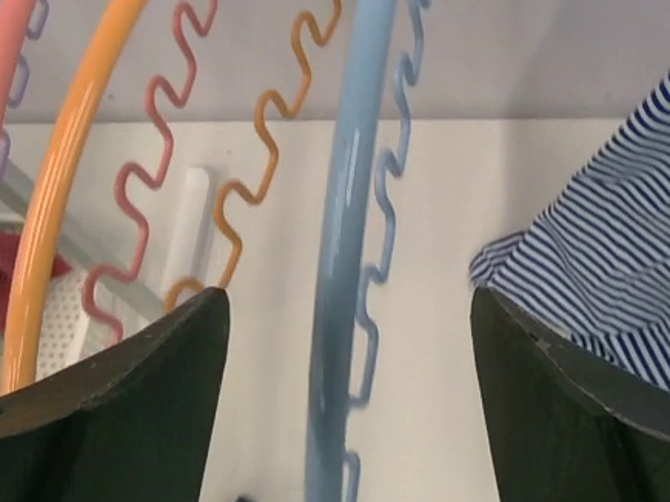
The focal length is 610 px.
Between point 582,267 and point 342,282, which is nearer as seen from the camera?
point 342,282

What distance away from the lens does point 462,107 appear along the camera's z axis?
0.70 meters

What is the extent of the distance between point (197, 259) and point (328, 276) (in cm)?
53.7

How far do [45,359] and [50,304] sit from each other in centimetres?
6.3

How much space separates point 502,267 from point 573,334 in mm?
94

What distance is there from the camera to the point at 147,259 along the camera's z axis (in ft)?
2.29

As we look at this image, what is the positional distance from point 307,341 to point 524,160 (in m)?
0.31

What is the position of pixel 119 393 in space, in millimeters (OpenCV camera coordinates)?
(-29, 19, 85)

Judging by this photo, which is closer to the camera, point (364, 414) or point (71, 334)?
point (364, 414)

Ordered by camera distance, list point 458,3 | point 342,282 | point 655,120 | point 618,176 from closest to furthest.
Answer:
point 342,282, point 655,120, point 618,176, point 458,3

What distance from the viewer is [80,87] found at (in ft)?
0.58

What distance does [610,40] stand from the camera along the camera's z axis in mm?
578

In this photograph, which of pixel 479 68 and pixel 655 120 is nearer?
pixel 655 120

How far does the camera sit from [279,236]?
68.1 cm

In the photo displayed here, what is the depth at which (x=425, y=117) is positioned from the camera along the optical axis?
719 mm

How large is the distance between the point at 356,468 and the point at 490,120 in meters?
0.41

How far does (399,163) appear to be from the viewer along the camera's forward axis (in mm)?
682

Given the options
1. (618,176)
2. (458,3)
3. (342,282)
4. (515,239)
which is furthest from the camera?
(515,239)

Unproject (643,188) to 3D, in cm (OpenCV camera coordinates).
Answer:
(22.3, -4.5, 42.3)

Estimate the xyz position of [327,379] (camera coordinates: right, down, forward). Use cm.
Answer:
(-0.2, 3.4, 16.5)

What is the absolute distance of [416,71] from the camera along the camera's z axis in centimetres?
62.5

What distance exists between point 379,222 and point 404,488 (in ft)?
0.89

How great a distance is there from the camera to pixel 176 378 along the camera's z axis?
107 millimetres
